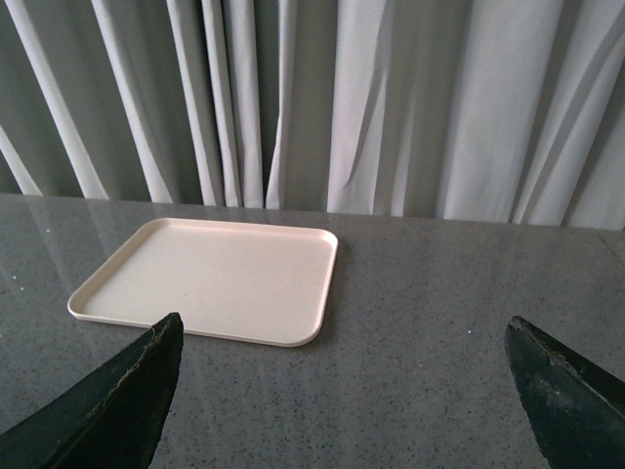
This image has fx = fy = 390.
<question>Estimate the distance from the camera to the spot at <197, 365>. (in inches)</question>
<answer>15.3</answer>
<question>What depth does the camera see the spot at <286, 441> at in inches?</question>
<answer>12.6</answer>
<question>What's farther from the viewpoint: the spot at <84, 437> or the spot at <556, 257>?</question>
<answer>spot at <556, 257></answer>
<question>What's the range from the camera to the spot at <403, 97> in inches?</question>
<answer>20.8</answer>
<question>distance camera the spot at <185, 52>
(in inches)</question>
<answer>21.0</answer>
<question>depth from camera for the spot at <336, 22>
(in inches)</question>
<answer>20.0</answer>
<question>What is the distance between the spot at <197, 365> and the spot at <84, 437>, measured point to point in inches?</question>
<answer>13.8</answer>
